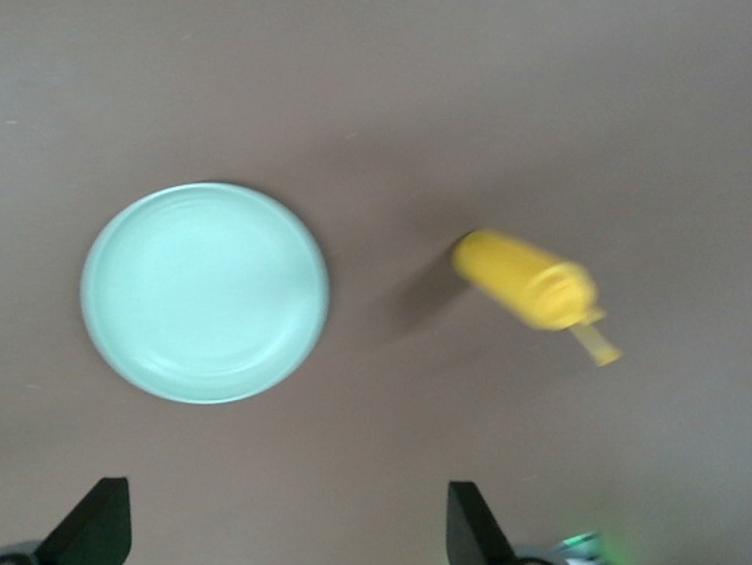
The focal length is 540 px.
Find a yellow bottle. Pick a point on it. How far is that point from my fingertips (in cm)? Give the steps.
Where the fingertips would meet: at (294, 492), depth ≈ 16.4 cm
Yellow bottle: at (531, 288), depth ≈ 39.1 cm
Ahead = object depth - fingertip depth = 39.1 - 16.4 = 22.7 cm
Right of the fingertips ≈ 15.7 cm
Down from the fingertips ≈ -6.5 cm
Distance = √(ahead² + right² + down²) = √(22.7² + 15.7² + (-6.5)²) = 28.4 cm
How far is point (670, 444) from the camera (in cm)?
65.2
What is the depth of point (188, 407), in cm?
52.0
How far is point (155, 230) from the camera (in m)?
0.451
